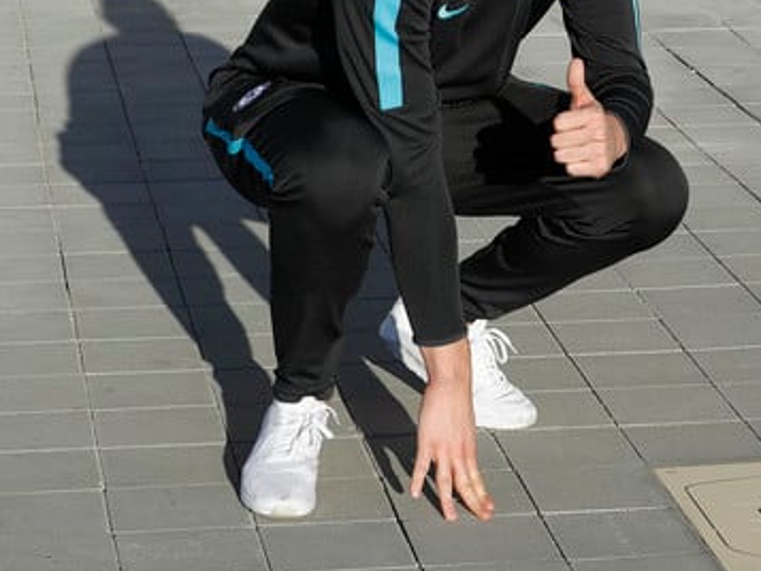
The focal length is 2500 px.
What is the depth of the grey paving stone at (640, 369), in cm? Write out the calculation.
Opposite edges: (580, 370), (696, 366)
Actual size ≈ 26.4 cm
Size in the image = √((696 - 580)² + (370 - 366)²) = 116 px
Distance from the camera = focal length × actual size / size in the image = 2500 × 26.4 / 116 = 569.0 cm
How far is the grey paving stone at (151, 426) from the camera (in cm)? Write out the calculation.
Opposite edges: (95, 428), (222, 424)
Actual size ≈ 26.5 cm
Size in the image = √((222 - 95)² + (428 - 424)²) = 127 px
Distance from the camera = focal length × actual size / size in the image = 2500 × 26.5 / 127 = 521.7 cm
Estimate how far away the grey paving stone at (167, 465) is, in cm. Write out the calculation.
Opposite edges: (100, 468), (230, 462)
Actual size ≈ 26.0 cm
Size in the image = √((230 - 100)² + (468 - 462)²) = 130 px
Distance from the camera = focal length × actual size / size in the image = 2500 × 26.0 / 130 = 500.0 cm
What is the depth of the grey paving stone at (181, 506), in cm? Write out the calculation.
Opposite edges: (111, 513), (250, 515)
Actual size ≈ 26.7 cm
Size in the image = √((250 - 111)² + (515 - 513)²) = 139 px
Distance from the camera = focal length × actual size / size in the image = 2500 × 26.7 / 139 = 480.2 cm
